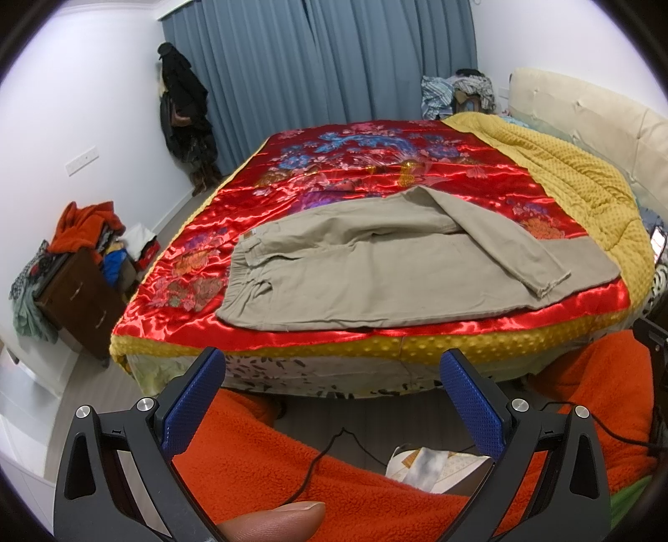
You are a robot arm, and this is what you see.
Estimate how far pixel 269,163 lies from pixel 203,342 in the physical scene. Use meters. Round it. 0.97 m or so.
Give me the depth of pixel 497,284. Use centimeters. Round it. Maybe 39 cm.
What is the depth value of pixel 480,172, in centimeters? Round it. I'd estimate 75 cm.
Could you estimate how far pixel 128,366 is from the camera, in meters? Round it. Close to 0.50 m.
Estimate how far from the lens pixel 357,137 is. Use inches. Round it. Maybe 49 in.
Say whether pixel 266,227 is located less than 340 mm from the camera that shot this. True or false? false
